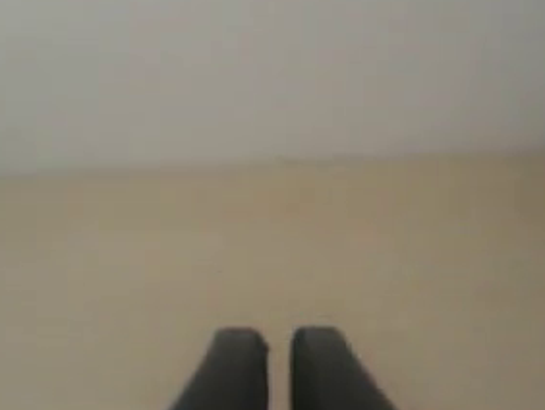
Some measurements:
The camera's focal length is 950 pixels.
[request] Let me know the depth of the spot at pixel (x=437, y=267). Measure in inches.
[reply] 22.1 inches
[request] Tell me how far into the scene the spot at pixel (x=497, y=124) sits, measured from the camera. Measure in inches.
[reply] 26.6 inches
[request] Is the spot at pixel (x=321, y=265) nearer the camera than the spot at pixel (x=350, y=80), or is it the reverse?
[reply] the spot at pixel (x=321, y=265)
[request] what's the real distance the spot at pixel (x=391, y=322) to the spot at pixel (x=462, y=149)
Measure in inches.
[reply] 8.4 inches
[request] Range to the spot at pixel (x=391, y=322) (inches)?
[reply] 20.3 inches
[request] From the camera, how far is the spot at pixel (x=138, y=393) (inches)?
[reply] 18.8 inches
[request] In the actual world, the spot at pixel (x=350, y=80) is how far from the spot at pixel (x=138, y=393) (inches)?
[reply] 11.5 inches
